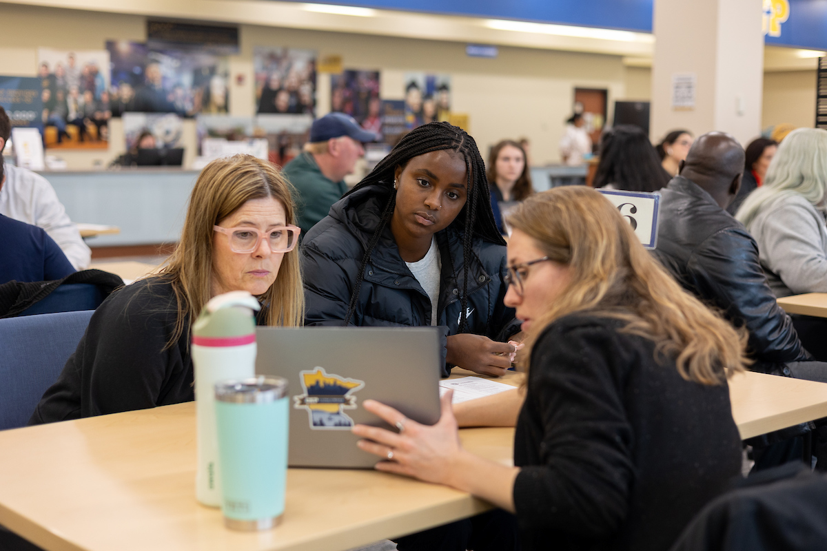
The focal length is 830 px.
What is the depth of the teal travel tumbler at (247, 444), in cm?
105.4
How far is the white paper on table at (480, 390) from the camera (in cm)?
187.8
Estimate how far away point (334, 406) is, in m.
1.285
